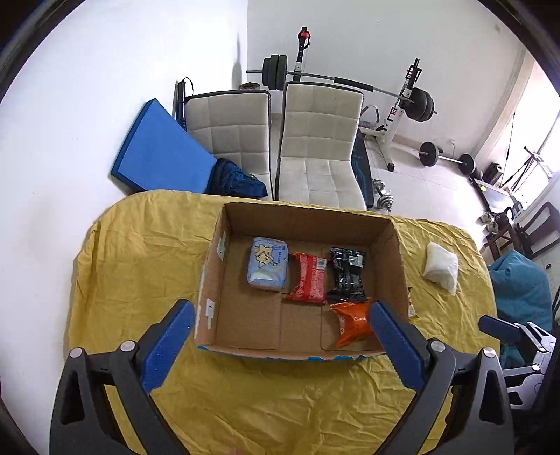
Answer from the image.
Prompt: In this picture, how far from the camera is the spot at pixel 385,165? Measure in cm.
Response: 174.8 cm

Prompt: In this picture, how far from the camera is the spot at pixel 259,145? Measure in cm.
Response: 85.7 cm

Prompt: In this picture, how far from the camera is the spot at pixel 203,364? Measure in cm.
Response: 31.4 cm

Prompt: In this picture, how far from the camera is the spot at pixel 391,169? Measure in cm.
Response: 170.8 cm

Prompt: In this picture, how far from the camera is the spot at pixel 225,332? Measure in cm.
Response: 35.0 cm

Prompt: In this picture, how far from the camera is the spot at pixel 263,293? Measure in cm.
Response: 39.3 cm

